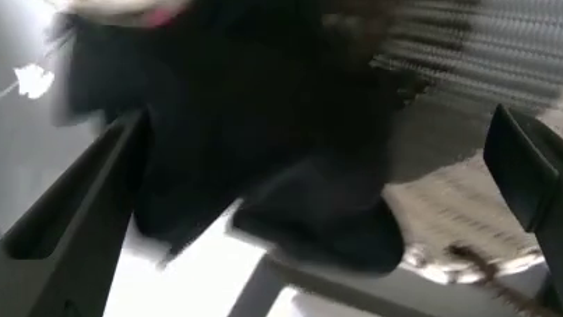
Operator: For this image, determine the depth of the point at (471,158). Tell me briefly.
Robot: Maybe 43.5 centimetres.
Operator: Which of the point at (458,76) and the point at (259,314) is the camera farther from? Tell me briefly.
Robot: That's the point at (259,314).
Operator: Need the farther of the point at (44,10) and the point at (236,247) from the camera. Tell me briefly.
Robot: The point at (236,247) is more distant.
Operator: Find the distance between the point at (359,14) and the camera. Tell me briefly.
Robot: Looks like 68.1 centimetres.
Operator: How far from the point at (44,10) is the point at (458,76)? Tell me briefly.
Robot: Best guess: 52.7 centimetres.
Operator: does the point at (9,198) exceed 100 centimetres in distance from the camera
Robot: no
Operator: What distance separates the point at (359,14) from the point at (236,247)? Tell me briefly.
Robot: Just about 41.9 centimetres.
